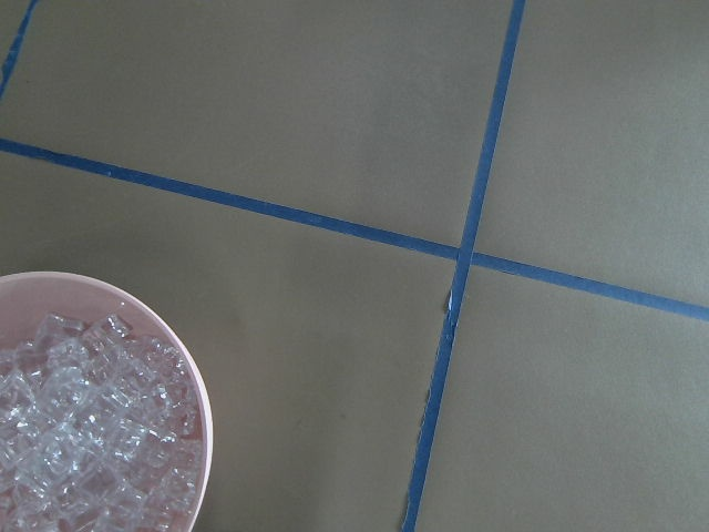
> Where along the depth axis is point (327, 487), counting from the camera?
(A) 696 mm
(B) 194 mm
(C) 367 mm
(C) 367 mm
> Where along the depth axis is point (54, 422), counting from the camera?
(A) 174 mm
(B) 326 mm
(B) 326 mm
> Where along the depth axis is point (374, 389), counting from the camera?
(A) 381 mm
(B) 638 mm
(A) 381 mm
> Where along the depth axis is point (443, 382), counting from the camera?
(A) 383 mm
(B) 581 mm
(A) 383 mm
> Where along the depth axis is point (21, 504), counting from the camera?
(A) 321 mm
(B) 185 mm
(A) 321 mm
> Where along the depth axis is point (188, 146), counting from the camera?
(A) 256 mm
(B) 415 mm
(B) 415 mm
